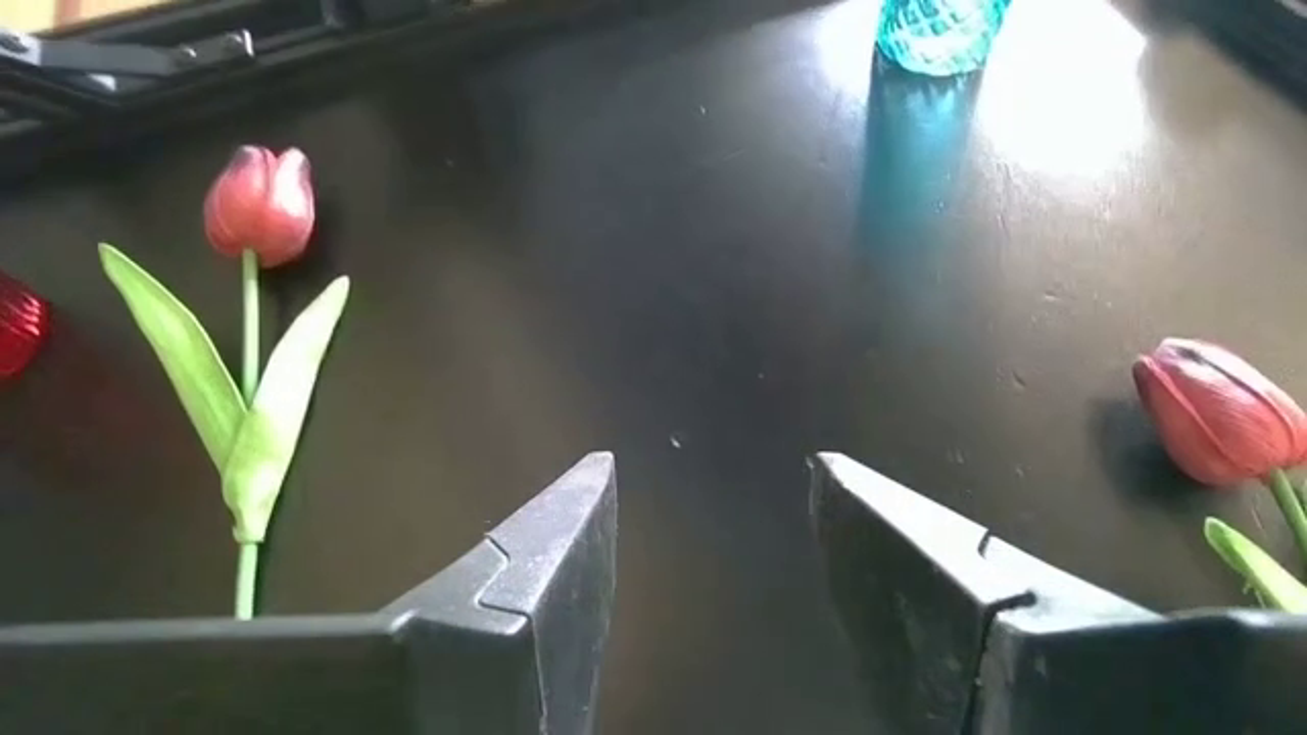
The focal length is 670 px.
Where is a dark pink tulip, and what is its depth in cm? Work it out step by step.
Pixel: (1220, 409)
Endpoints: (1175, 459), (1260, 374)
Span in the image = √((1260 − 1175)² + (459 − 374)²) = 120 px
Real span ≈ 3.3 cm
Distance = focal length × real span / span in the image = 670 × 3.3 / 120 = 18.4 cm
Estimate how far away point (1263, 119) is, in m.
0.282
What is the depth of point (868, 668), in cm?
8.5
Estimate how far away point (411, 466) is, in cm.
21.6
